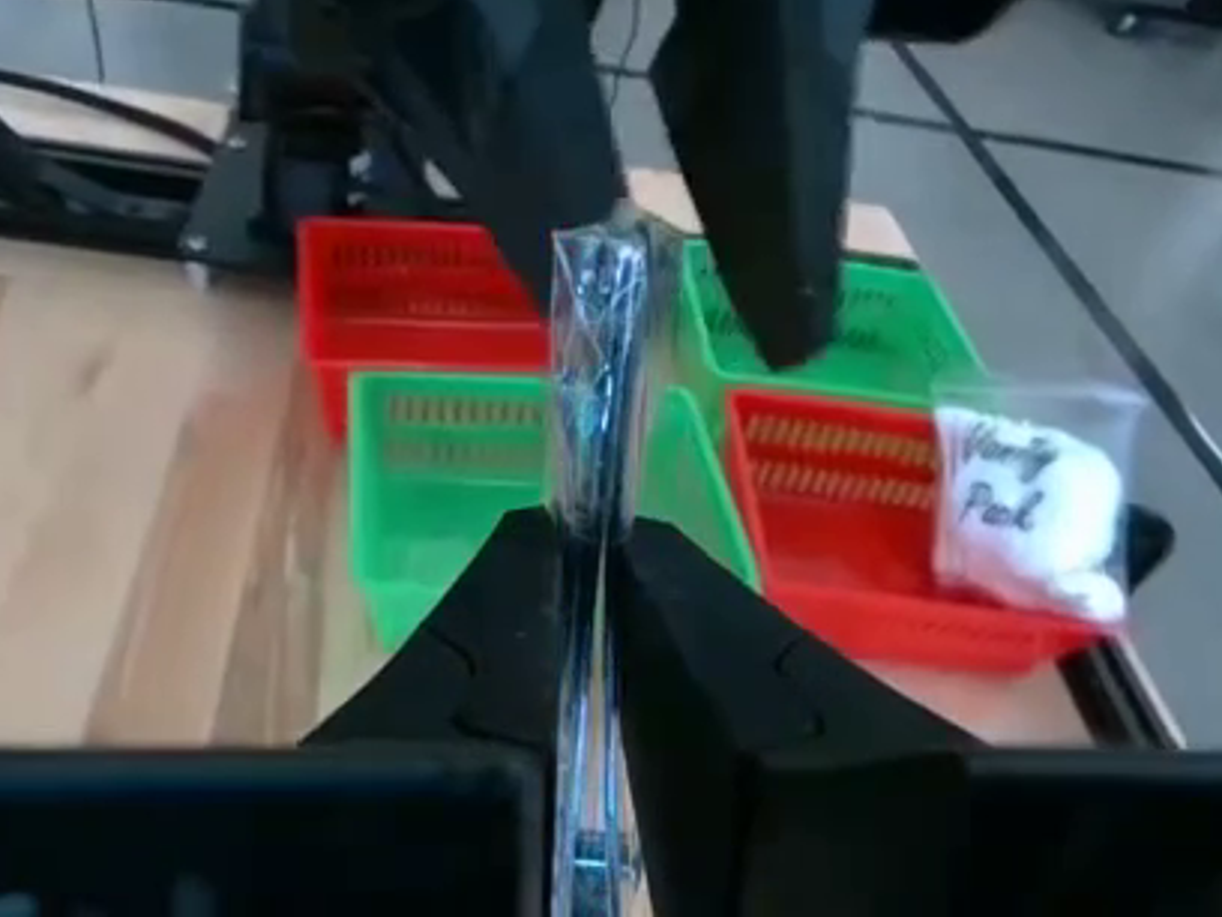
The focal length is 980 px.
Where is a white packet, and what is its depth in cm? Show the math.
Pixel: (1034, 439)
Opposite edges: (1022, 606), (1041, 385)
Span in pixels = sqrt((1041 - 1022)^2 + (606 - 385)^2) = 222 px
Physical span: about 9.2 cm
Depth = focal length * physical span / span in pixels = 980 * 9.2 / 222 = 40.6 cm
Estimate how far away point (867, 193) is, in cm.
276.2
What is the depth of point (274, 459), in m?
0.442
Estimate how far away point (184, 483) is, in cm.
42.2
